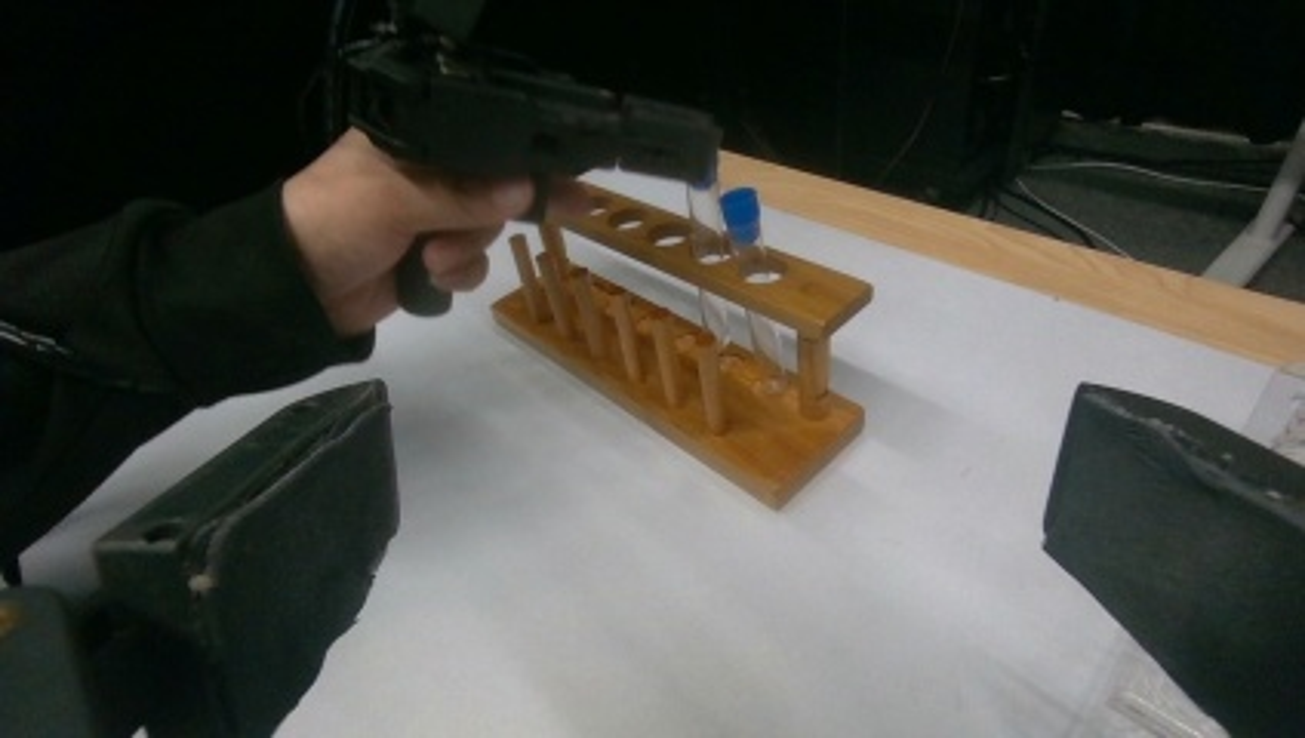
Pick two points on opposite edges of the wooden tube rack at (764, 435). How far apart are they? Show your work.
True size: about 19.4 cm
Opposite edges: (560, 222), (862, 423)
Size in the image = sqrt((862 - 560)^2 + (423 - 222)^2) = 363 px
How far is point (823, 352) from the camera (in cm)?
29.5
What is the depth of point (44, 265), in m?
0.246
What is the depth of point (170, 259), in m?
0.253
